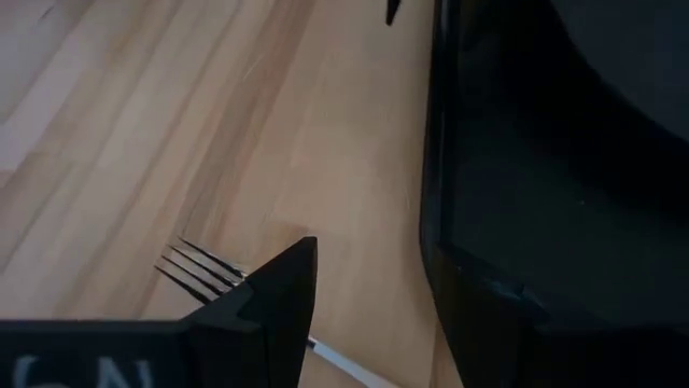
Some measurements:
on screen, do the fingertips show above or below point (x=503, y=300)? The fingertips appear above point (x=503, y=300) in the photo.
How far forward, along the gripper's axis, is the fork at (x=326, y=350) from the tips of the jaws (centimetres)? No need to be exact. About 3 centimetres, forward only.
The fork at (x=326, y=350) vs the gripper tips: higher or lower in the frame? The fork at (x=326, y=350) is lower in the frame.
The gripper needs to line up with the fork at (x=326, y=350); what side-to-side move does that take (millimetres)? Something like 20 millimetres to the left.
